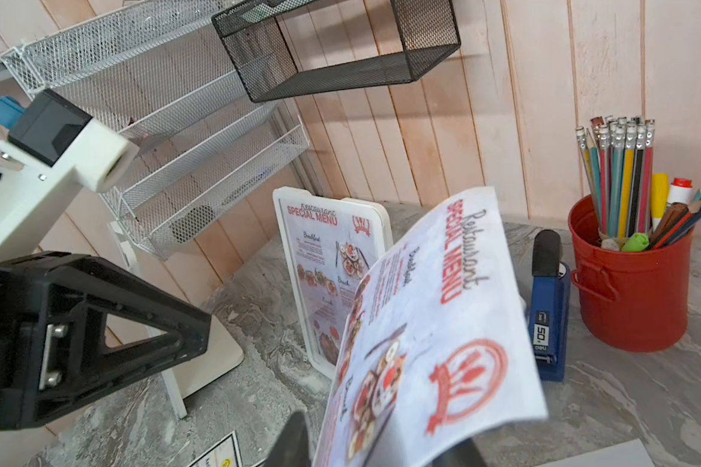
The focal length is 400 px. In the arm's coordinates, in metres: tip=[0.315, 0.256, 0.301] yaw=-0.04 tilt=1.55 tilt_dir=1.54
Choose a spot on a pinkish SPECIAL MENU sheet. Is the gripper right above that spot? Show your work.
Pinkish SPECIAL MENU sheet: at (445, 346)
Going straight down, the gripper lands at: (377, 432)
Gap right in the picture ~ 0.021 m
Gap up in the picture ~ 0.008 m
Picture right, in the arm's axes = (cos(yaw), sin(yaw)) = (cos(-0.04), sin(-0.04)) = (0.999, -0.040)
Picture up, in the arm's axes = (-sin(yaw), cos(yaw)) = (0.040, 0.999)
Move = gap right * picture right + gap up * picture up = 0.021 * (0.999, -0.040) + 0.008 * (0.040, 0.999) = (0.021, 0.007) m
New position = tip + move = (0.315, 0.256) + (0.021, 0.007) = (0.336, 0.263) m
Distance to move = sqrt(0.021**2 + 0.007**2) = 0.022 m
Lined up (within 0.02 m)? 0.022 >= 0.02, so no
